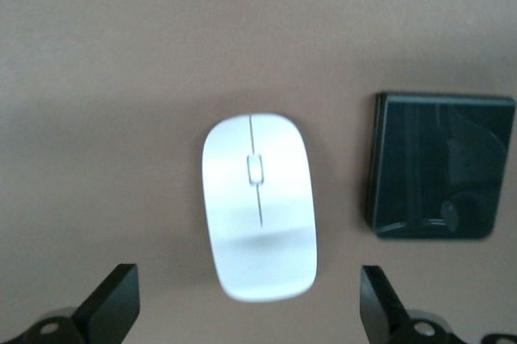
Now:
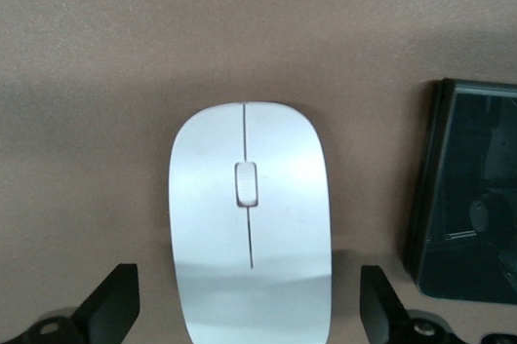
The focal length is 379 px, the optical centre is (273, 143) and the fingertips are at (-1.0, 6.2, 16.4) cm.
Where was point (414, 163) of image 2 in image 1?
[366, 150]
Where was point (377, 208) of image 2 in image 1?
[343, 180]
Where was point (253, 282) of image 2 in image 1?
[263, 237]
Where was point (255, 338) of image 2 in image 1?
[265, 279]
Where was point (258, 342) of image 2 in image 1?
[268, 282]
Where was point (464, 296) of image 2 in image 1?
[407, 237]
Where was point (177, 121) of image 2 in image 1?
[203, 129]
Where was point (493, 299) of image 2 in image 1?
[424, 238]
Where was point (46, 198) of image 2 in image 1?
[109, 190]
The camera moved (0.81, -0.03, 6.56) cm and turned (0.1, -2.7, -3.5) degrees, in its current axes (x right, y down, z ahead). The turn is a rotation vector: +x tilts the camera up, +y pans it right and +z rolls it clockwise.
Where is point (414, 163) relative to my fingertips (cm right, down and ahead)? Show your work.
Same point in image 1: (366, 150)
Lens distortion: small
Without the rotation = (366, 150) rotated by (-0.1, 2.7, 3.5) degrees = (385, 157)
Shift in x = 385 - 414 = -29 px
Pixels from centre = 385 - 273 = 112 px
Depth = (focal length * move right - pixels from centre * move ahead) / shift = (379 * 0.81 - 112 * 6.56) / (-29) = (306.99 - 734.72) / (-29) = -427.73 / (-29) = 14.7 cm
Right of the camera = (x - centre x) * depth / focal length = (414 - 273) * 14.7 / 379 = 5.5 cm
Down from the camera = (y - centre y) * depth / focal length = (163 - 143) * 14.7 / 379 = 0.8 cm
Offset = (right, down, depth) - fingertips = (5.5, 0.8, 14.7) - (-1.0, 6.2, 16.4) = (6.5, -5.4, -1.7) cm
Would closing now pinch that exact spot? no
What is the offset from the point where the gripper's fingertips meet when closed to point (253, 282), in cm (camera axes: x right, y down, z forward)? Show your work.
Same point in image 1: (263, 237)
Lens distortion: small
Without the rotation = (263, 237) rotated by (-0.1, 2.7, 3.5) degrees = (275, 237)
Shift in y = 237 - 282 = -45 px
Pixels from centre = 237 - 143 = 94 px
Depth = (focal length * move down - pixels from centre * move ahead) / shift = (379 * (-0.03) - 94 * 6.56) / (-45) = (-11.37 - 616.64) / (-45) = -628.01 / (-45) = 14.0 cm
Right of the camera = (x - centre x) * depth / focal length = (253 - 273) * 14.0 / 379 = -0.7 cm
Down from the camera = (y - centre y) * depth / focal length = (282 - 143) * 14.0 / 379 = 5.1 cm
Offset = (right, down, depth) - fingertips = (-0.7, 5.1, 14.0) - (-1.0, 6.2, 16.4) = (0.3, -1.1, -2.4) cm
Would closing now pinch that exact spot? maybe
